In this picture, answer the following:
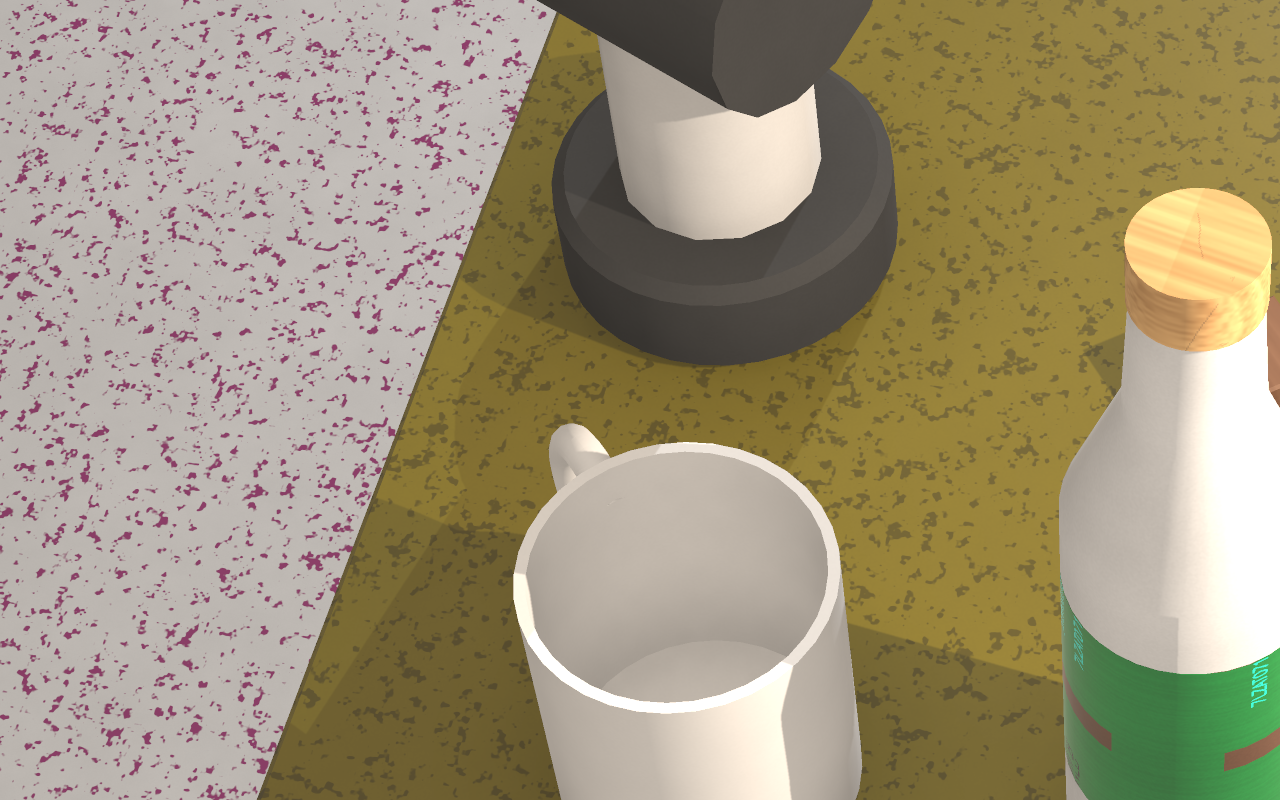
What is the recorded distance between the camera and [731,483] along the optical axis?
0.903 meters

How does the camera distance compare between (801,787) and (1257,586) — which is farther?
(801,787)

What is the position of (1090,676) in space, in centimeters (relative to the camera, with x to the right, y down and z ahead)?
(10.5, 6.4, 83.4)

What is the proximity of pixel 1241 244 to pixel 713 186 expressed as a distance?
277 millimetres

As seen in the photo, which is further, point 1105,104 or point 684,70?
point 1105,104

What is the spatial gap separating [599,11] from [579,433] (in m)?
0.111

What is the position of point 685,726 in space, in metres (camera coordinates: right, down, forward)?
(0.011, 0.078, 0.854)

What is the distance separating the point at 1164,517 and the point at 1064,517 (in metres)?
0.034

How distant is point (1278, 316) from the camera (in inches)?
38.51

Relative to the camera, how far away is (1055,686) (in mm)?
948

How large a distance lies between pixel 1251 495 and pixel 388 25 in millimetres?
1519

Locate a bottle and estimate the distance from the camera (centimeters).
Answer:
(1179,525), 78.0 centimeters

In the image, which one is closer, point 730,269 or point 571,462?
point 571,462

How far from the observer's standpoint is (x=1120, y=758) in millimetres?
850

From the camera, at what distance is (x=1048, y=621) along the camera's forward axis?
96.0cm

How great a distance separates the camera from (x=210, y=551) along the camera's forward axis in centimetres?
201.2

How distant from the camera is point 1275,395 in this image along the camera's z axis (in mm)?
966

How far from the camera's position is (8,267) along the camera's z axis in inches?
84.95
